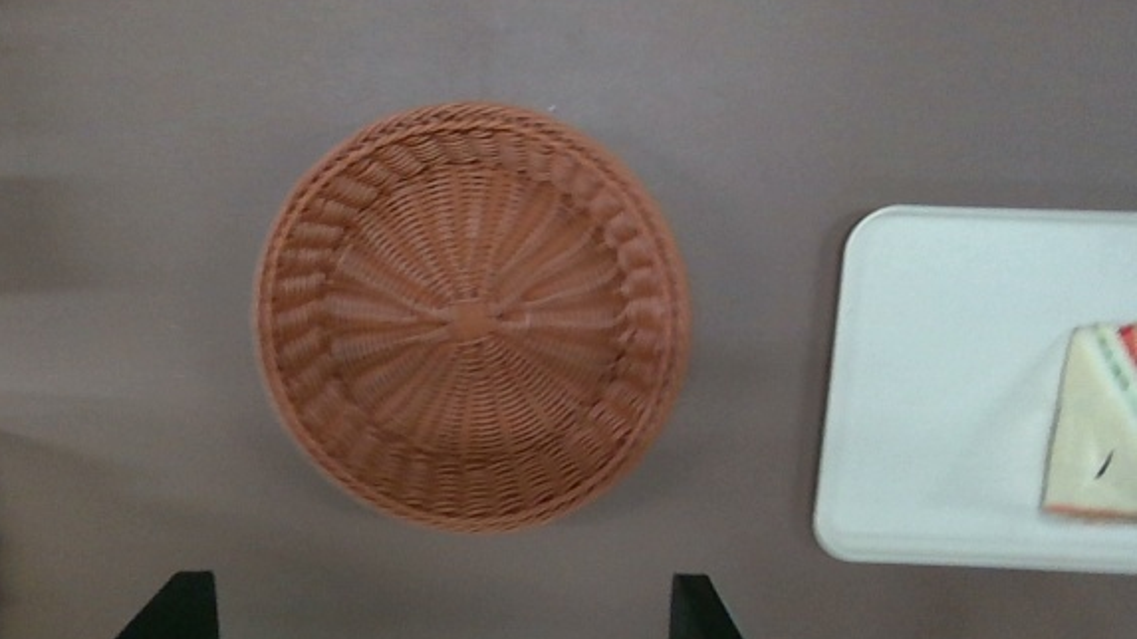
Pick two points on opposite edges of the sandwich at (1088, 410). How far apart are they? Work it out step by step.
True size ~ 13.8 cm
Endpoints: (1088, 324), (1088, 518)
Size in pixels = 518 - 324 = 194 px
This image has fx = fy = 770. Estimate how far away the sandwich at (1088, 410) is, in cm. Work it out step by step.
Distance = focal length * true size / size in pixels = 770 * 13.8 / 194 = 54.8 cm
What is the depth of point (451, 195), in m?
0.54
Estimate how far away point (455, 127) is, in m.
0.49
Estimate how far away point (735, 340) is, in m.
0.56
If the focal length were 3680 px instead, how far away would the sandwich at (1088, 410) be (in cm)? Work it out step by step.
Distance = focal length * true size / size in pixels = 3680 * 13.8 / 194 = 261.8 cm
